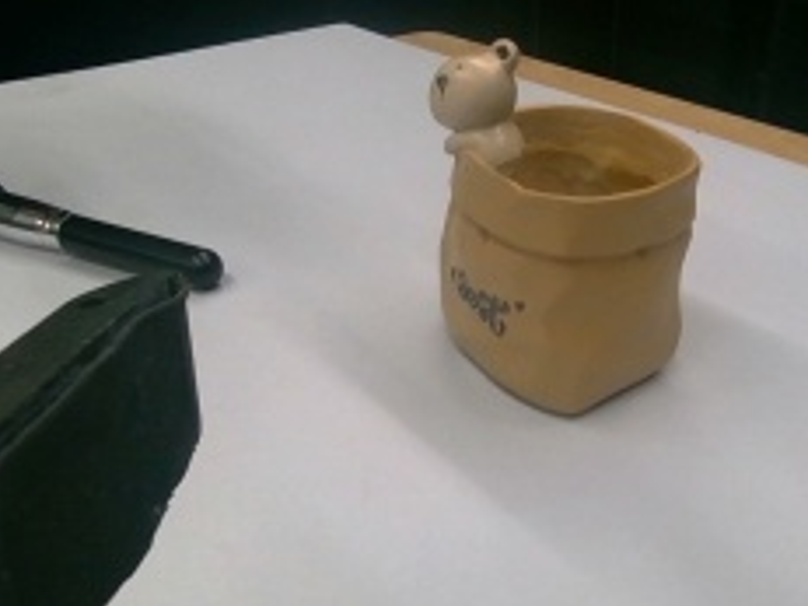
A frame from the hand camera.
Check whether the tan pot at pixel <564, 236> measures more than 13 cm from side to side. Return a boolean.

False

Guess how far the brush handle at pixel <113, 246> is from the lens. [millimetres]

315

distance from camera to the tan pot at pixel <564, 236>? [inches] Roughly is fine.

8

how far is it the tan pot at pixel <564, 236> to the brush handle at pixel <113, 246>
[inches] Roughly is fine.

8

